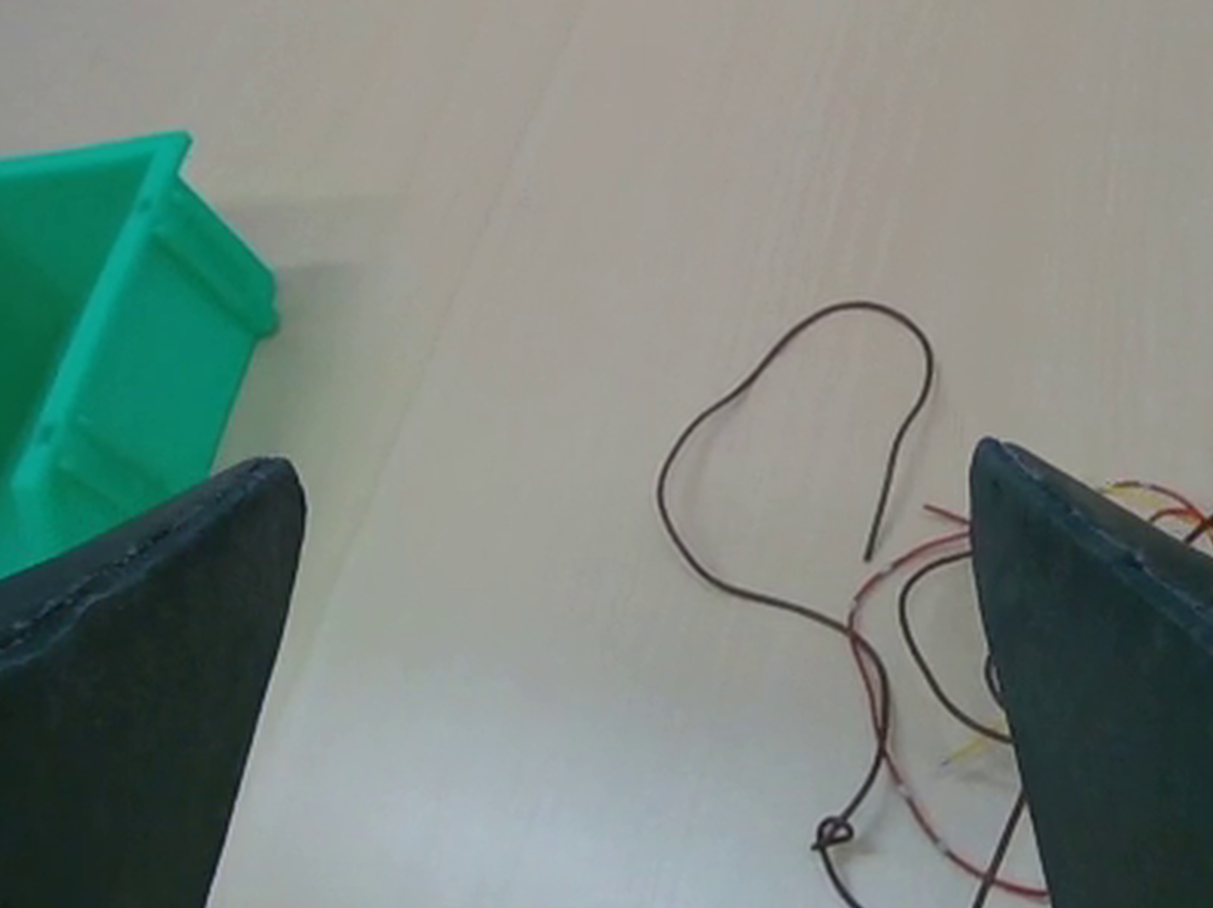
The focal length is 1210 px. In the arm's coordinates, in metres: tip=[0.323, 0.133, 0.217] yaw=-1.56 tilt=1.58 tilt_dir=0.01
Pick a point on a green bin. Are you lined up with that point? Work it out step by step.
Green bin: at (62, 437)
Where the gripper would land if it went straight down: (912, 899)
Error right in the image ≈ -0.223 m
Error up in the image ≈ 0.125 m
Image right, in the arm's axes = (cos(yaw), sin(yaw)) = (cos(-1.56), sin(-1.56)) = (0.011, -1.000)
Image up, in the arm's axes = (-sin(yaw), cos(yaw)) = (1.000, 0.011)
Move = error right · image right + error up · image up = -0.223 · (0.011, -1.000) + 0.125 · (1.000, 0.011) = (0.123, 0.224) m
Goal = tip + move = (0.323, 0.133) + (0.123, 0.224) = (0.446, 0.357) m
Length of the move = √(0.123² + 0.224²) = 0.256 m
Lined up (within 0.02 m)? 0.256 ≥ 0.02, so no
